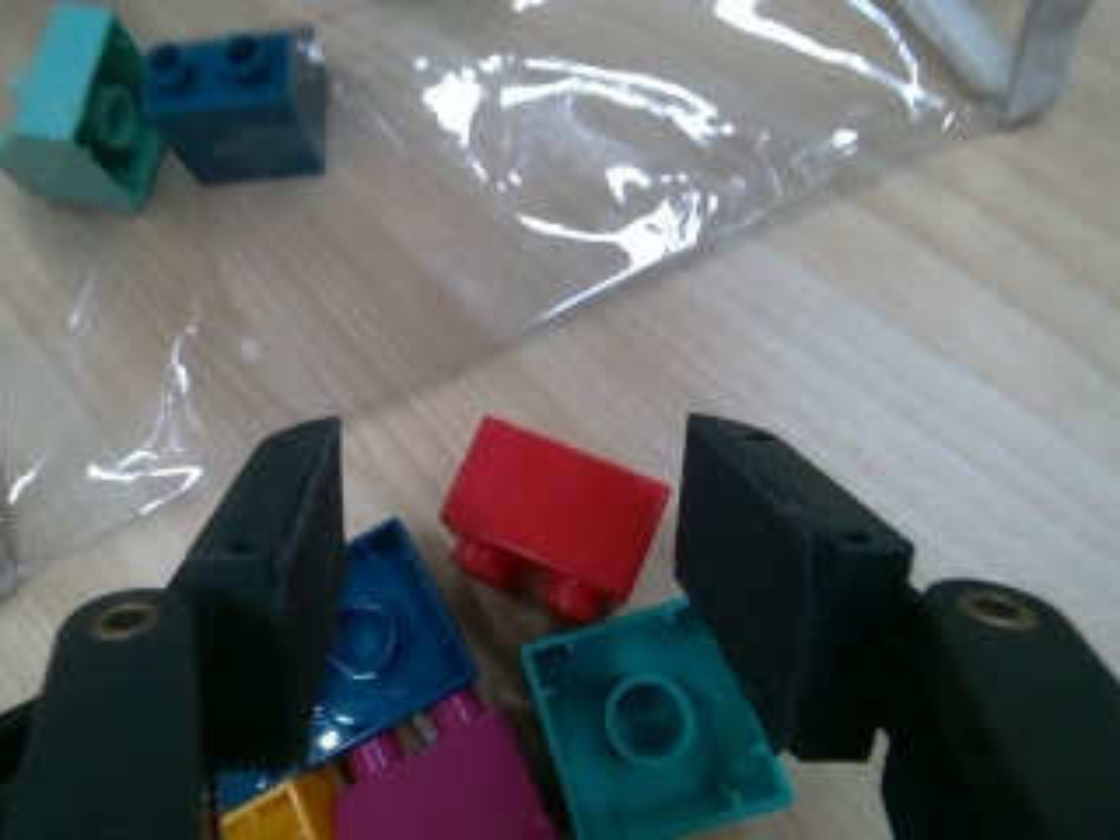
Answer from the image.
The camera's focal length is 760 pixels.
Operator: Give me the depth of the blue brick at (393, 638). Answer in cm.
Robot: Roughly 13.3 cm
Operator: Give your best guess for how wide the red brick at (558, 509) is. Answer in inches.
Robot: Roughly 1.2 in
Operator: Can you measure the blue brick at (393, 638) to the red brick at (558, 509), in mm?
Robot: Roughly 39 mm
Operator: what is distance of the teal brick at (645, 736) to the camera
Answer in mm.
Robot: Roughly 120 mm
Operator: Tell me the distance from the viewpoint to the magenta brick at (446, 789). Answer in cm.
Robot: Roughly 12.0 cm
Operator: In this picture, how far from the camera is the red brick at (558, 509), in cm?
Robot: Roughly 11.8 cm
